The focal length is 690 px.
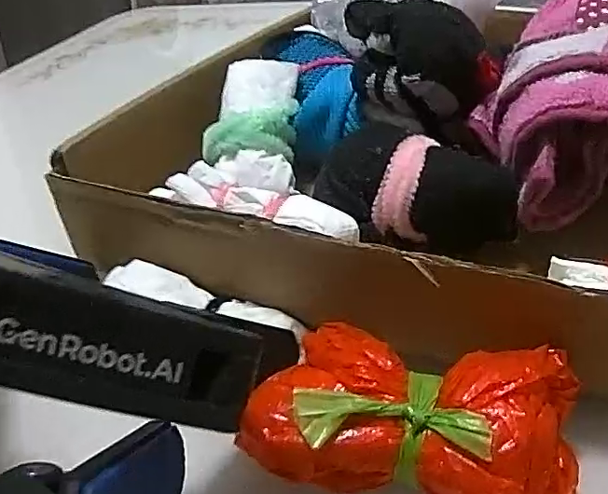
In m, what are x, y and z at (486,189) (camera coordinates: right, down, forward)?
(0.057, -0.018, 0.214)

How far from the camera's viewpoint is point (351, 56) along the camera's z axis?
292mm

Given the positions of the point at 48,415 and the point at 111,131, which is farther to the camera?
the point at 111,131

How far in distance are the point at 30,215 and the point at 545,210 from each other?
246 millimetres

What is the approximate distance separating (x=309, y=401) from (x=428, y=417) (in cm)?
2.4

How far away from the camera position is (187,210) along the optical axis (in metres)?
0.205

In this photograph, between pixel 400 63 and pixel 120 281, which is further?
pixel 400 63

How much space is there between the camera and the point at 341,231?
203 millimetres

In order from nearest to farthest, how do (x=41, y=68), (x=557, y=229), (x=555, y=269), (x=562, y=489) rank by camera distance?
(x=562, y=489) < (x=555, y=269) < (x=557, y=229) < (x=41, y=68)

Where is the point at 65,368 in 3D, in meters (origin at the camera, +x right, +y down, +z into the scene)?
(-0.042, 0.021, 0.116)

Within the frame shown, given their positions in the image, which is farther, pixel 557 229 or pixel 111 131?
pixel 111 131

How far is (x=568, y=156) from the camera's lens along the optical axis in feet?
0.679

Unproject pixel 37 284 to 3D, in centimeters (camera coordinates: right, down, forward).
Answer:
(-4.5, 0.6, 11.1)

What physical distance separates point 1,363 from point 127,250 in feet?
0.430

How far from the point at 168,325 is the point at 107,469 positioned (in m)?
0.030

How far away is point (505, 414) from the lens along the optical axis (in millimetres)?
129

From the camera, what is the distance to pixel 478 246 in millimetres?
227

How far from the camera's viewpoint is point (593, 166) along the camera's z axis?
0.205 m

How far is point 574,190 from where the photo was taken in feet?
0.685

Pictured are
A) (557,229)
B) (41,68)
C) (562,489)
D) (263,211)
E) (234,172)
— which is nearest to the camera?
(562,489)

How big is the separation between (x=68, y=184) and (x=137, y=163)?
4.6 centimetres

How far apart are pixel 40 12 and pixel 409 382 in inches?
98.69

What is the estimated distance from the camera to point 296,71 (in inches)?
11.14
